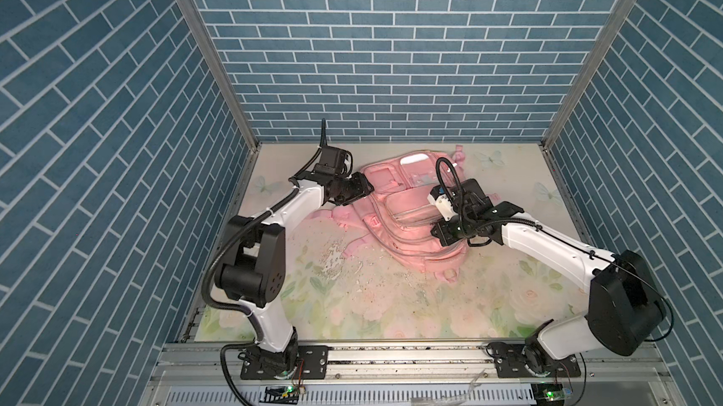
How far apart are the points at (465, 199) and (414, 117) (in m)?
0.56
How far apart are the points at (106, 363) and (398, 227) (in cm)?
68.6
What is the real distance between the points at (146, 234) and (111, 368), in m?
0.27
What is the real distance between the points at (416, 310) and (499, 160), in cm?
65.3
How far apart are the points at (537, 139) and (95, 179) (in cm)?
136.0
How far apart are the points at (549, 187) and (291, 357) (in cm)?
97.4
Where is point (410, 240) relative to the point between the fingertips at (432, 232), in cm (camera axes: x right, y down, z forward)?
-6.2, 2.4, 0.3
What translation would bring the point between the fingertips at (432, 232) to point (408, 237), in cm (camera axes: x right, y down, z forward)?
-6.7, 1.5, 0.6
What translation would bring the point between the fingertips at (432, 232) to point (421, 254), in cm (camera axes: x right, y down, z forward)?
-3.1, 6.2, 0.2
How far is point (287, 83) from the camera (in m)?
1.06
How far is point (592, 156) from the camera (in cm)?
100.9
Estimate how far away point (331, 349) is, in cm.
78.2
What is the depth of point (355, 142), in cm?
127.0
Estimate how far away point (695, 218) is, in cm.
67.4
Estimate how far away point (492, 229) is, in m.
0.62
